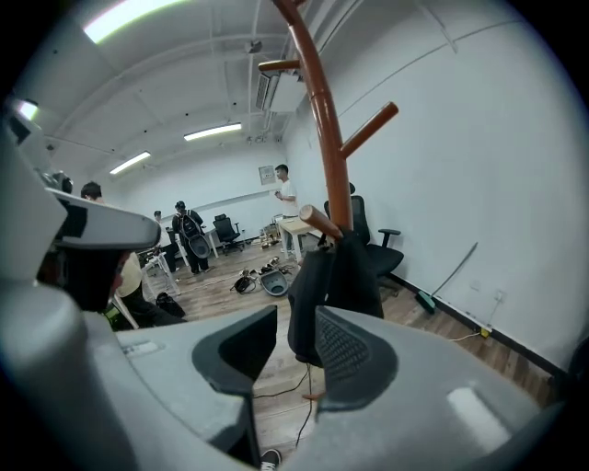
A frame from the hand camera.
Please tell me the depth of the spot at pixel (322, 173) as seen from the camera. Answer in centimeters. Close to 248.0 cm.
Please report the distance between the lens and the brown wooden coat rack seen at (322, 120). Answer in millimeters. I'd say 147 mm.
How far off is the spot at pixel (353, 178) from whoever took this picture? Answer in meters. 1.762 m.
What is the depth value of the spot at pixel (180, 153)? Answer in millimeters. I'd say 2959 mm.
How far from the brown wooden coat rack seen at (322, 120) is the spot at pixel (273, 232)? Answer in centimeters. About 444.8 cm.
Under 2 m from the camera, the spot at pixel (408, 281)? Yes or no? Yes.
